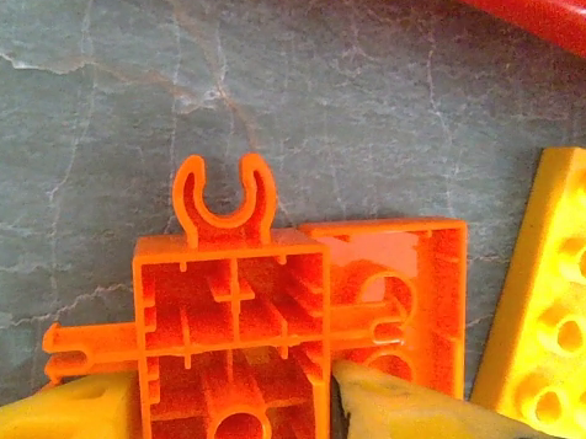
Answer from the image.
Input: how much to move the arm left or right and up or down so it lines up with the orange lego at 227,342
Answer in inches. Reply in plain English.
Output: For a straight-on approach to the orange lego at 227,342, shift the end effector 0.1 inches to the left and 0.8 inches up.
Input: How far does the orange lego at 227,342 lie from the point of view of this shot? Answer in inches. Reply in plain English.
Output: The orange lego at 227,342 lies at roughly 3.0 inches from the camera.
